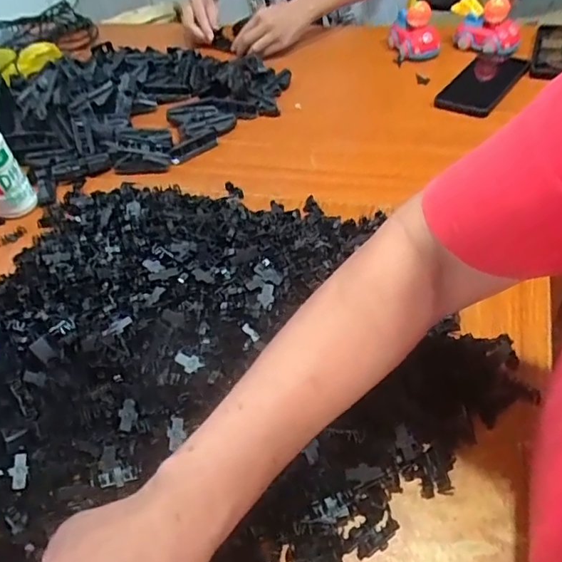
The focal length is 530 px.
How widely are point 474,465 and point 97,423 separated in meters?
0.286

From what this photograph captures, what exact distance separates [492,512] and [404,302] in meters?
0.170

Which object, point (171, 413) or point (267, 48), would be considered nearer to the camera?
point (171, 413)

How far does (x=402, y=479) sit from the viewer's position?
385 millimetres

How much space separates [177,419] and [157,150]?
44.7 centimetres

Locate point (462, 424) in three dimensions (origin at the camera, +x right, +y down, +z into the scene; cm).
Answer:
(14.3, 11.4, 41.3)

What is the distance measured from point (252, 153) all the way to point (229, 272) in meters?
0.294

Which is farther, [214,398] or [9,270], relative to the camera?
[9,270]

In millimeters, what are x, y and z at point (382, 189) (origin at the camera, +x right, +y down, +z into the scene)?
(122, -108, 645)

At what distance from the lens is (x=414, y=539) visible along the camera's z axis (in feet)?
1.174

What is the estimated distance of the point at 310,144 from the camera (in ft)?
2.443

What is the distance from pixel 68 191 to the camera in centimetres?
69.3

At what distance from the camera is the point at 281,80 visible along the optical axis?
2.806 feet

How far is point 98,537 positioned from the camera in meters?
0.290

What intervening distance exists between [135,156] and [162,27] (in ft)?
1.776

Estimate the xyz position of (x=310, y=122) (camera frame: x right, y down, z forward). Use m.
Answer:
(0.044, -0.230, 0.793)

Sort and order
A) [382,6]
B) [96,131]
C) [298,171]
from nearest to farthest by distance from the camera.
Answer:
[298,171], [96,131], [382,6]

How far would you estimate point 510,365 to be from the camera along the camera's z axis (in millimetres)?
442

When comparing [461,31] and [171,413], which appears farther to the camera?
[461,31]

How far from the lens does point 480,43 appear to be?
866 millimetres

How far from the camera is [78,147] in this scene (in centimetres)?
73.6

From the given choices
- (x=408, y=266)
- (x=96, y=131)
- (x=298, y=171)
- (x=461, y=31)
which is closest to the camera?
(x=408, y=266)

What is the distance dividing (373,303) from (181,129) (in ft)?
1.759
